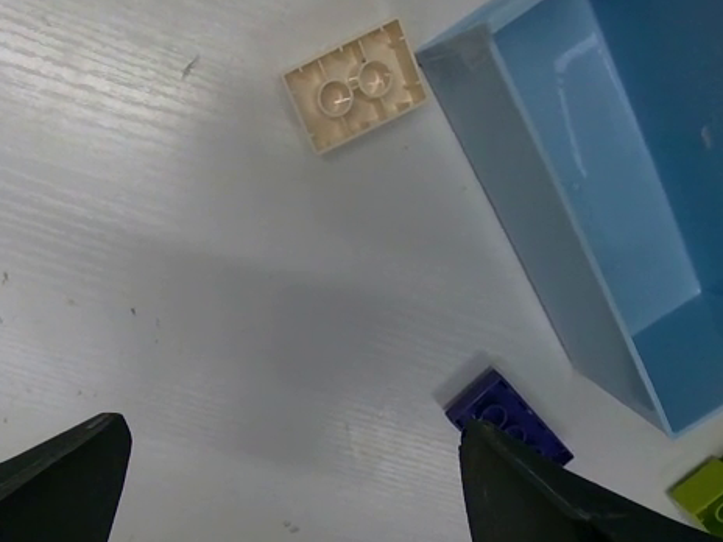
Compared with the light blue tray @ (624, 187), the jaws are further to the left in the image.
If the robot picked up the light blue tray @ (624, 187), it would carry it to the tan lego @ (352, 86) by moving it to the left in the frame.
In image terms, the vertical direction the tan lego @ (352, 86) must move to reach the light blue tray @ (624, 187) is down.
